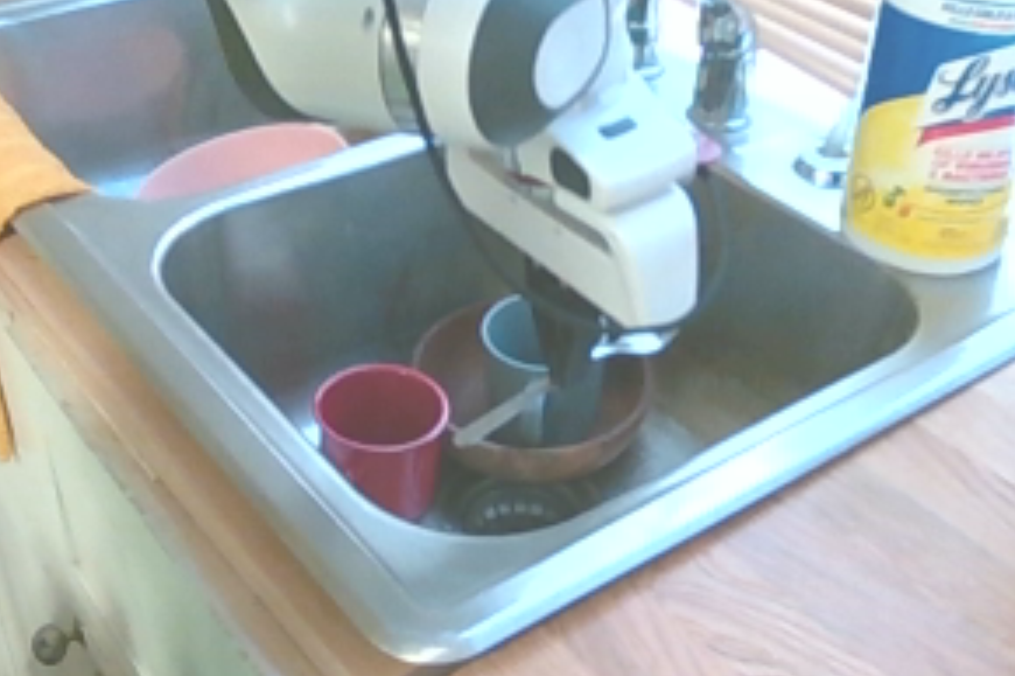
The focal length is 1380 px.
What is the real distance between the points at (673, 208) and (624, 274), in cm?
4.3
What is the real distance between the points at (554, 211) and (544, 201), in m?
0.010
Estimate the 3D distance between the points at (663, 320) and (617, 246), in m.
0.054
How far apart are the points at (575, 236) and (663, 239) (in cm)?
6.0
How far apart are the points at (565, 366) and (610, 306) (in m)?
0.106
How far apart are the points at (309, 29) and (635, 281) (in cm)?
21.1
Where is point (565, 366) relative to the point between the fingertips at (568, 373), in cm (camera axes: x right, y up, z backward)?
-0.4, 0.5, 2.1
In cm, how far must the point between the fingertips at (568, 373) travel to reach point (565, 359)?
2.8
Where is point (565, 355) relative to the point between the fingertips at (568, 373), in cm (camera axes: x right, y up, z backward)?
-0.5, 1.1, 2.9
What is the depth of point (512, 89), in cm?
60.6
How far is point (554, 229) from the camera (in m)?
0.771
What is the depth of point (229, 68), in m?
0.667
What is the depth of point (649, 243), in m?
0.707
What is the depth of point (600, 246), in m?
0.740
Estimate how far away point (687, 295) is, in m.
0.735
